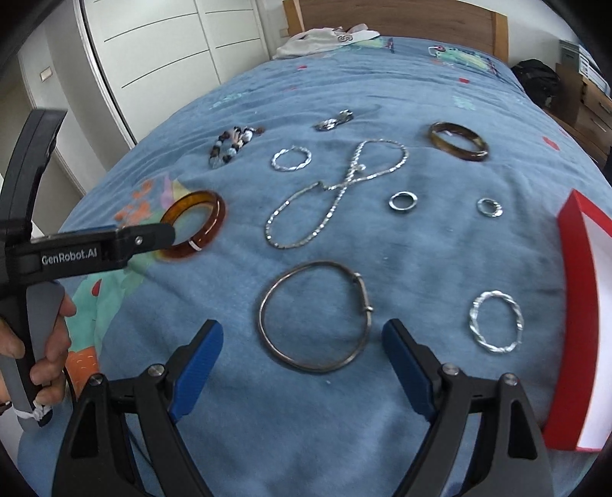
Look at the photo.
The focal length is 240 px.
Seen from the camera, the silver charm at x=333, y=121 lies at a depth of 25.6 centimetres.
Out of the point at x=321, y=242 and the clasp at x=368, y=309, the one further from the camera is the point at x=321, y=242.
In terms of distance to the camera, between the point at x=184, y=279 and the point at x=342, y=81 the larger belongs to the point at x=342, y=81.
